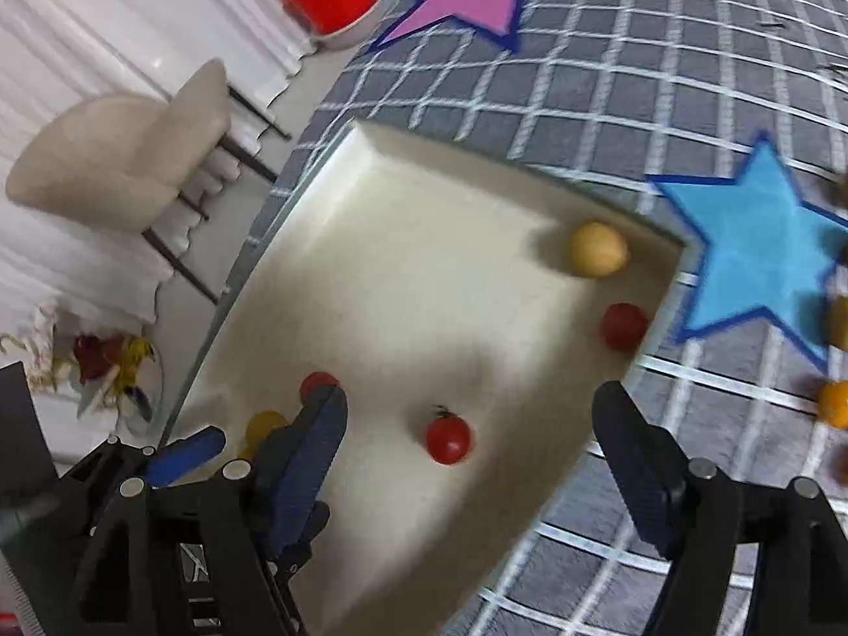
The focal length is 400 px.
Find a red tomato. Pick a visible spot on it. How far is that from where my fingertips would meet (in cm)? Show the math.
Where the fingertips would meet: at (471, 395), depth ~ 12.9 cm
Red tomato: at (447, 440), depth ~ 15.8 cm
Ahead = object depth - fingertip depth = 15.8 - 12.9 = 2.9 cm
Right of the fingertips ~ -1.0 cm
Down from the fingertips ~ 2.8 cm
Straight-line distance = sqrt(ahead**2 + right**2 + down**2) = sqrt(2.9**2 + (-1.0)**2 + 2.8**2) = 4.2 cm
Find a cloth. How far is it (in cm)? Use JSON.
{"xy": [706, 57], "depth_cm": 19.9}
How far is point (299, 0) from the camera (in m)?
1.104
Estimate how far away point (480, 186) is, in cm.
21.4
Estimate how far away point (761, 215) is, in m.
0.161
